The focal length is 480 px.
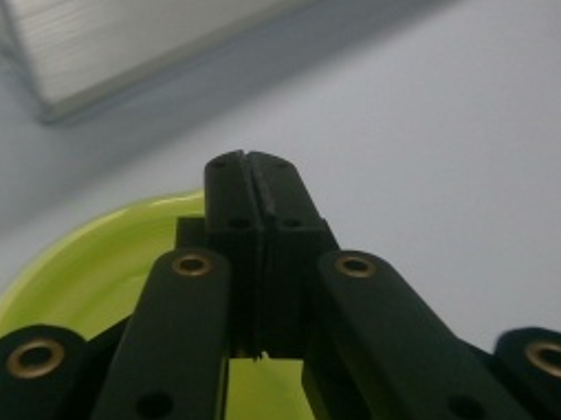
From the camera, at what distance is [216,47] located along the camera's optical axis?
252mm

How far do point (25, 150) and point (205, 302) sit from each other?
0.581ft

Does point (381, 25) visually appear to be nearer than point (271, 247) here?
No

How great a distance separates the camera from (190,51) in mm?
241

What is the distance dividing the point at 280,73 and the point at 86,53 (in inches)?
3.92

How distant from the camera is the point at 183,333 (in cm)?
6.3

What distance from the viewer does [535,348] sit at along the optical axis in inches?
2.69

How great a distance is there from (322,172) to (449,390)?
172mm

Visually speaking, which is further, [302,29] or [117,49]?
[302,29]

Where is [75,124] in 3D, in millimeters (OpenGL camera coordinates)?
(-98, 41, -217)

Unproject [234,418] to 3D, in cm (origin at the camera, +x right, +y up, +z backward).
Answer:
(-1.6, -7.0, -16.0)

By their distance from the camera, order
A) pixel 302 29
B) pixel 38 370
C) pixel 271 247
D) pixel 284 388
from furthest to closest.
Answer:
1. pixel 302 29
2. pixel 284 388
3. pixel 271 247
4. pixel 38 370

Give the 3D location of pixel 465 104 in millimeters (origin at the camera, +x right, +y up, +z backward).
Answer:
(95, 55, -263)

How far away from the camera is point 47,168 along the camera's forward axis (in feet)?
0.664

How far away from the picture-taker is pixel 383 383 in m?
0.059

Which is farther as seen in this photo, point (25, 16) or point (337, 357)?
point (25, 16)

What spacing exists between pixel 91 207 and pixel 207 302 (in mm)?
145

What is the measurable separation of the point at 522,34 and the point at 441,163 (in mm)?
122

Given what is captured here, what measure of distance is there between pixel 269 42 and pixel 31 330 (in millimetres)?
233

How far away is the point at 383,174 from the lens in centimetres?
23.1

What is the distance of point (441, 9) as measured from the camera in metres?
0.303

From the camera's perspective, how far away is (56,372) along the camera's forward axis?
0.057 metres

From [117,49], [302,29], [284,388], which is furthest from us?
[302,29]
